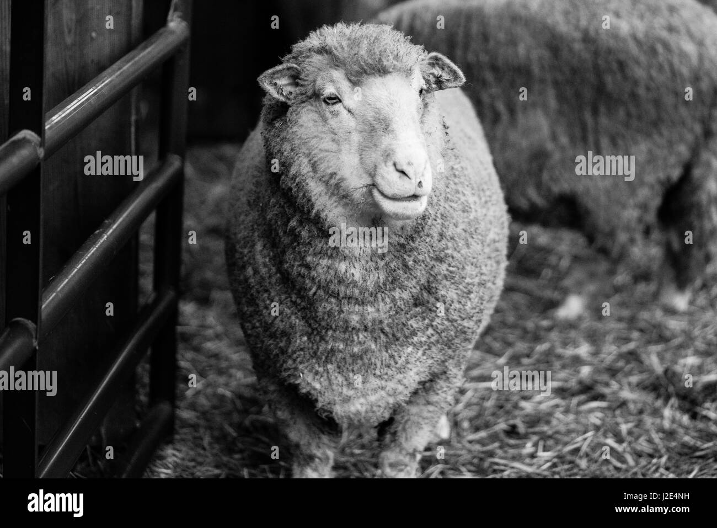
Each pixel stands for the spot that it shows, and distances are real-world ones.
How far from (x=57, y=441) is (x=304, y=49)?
1359mm

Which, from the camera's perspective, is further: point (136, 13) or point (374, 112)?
point (136, 13)

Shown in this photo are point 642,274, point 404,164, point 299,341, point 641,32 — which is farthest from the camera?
point 642,274

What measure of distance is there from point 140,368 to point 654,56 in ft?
9.71

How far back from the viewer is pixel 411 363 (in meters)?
2.90

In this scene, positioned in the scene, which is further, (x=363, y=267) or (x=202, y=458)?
(x=202, y=458)

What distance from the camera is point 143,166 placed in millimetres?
3564

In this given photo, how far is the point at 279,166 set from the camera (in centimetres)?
274

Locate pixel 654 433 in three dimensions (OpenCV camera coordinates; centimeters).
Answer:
(131, 75, 398)

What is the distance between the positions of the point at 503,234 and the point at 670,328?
198cm

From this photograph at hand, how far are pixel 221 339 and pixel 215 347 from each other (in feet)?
0.31

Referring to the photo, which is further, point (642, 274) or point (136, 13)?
point (642, 274)

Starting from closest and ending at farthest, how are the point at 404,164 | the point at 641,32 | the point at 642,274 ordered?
the point at 404,164, the point at 641,32, the point at 642,274

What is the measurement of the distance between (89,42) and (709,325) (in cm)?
358

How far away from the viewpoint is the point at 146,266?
5.33m

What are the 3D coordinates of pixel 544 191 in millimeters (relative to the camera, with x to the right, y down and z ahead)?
(992, -388, 4801)

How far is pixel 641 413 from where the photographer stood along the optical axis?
416 cm

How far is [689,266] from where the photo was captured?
16.1 ft

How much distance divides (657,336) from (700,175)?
888 millimetres

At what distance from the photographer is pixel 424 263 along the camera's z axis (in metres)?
2.82

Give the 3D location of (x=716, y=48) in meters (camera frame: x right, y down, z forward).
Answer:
(1.81, -1.09, 4.56)

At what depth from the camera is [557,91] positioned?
4.67m

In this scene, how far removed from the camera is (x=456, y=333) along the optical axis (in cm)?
299
